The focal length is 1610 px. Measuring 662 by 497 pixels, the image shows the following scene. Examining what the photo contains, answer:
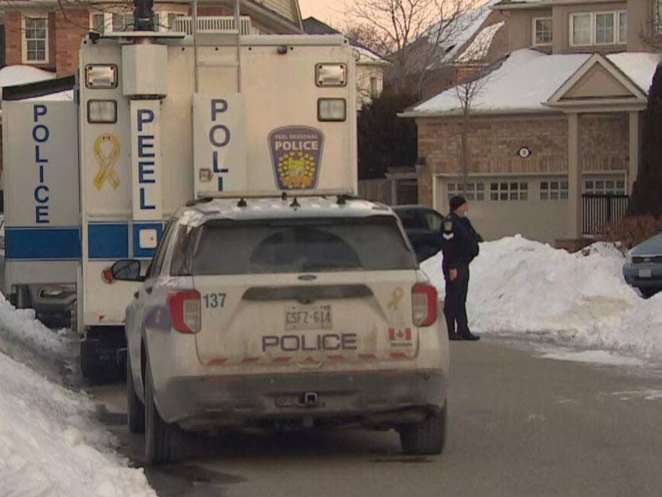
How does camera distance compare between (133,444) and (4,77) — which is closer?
(133,444)

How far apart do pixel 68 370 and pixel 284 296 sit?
7.16 m

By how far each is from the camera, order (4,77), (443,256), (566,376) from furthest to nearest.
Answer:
1. (4,77)
2. (443,256)
3. (566,376)

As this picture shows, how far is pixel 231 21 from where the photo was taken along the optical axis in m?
15.5

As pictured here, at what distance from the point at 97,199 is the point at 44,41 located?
3510 centimetres

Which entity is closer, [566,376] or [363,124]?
[566,376]

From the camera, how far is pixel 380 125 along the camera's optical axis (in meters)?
48.8

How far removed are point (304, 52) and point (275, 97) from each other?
50 cm

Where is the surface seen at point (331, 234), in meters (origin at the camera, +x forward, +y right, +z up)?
(10.64, 0.00, 0.09)

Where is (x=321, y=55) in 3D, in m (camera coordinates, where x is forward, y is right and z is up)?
(15.09, -0.09, 1.80)

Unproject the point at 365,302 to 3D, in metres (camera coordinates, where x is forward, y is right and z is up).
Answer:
(10.34, 0.22, -0.34)

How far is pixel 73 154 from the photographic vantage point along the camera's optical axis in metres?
16.1

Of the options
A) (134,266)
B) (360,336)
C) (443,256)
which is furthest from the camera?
(443,256)

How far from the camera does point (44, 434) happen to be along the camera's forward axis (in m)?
10.4

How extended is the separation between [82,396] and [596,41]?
3330cm

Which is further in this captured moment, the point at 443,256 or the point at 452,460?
the point at 443,256

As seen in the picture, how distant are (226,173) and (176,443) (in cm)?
457

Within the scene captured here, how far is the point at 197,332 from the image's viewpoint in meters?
10.2

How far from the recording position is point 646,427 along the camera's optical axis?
40.1ft

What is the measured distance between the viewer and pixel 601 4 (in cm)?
4513

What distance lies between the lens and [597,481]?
390 inches

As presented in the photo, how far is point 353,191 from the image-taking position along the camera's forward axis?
14243 millimetres

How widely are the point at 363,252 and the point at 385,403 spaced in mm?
1021
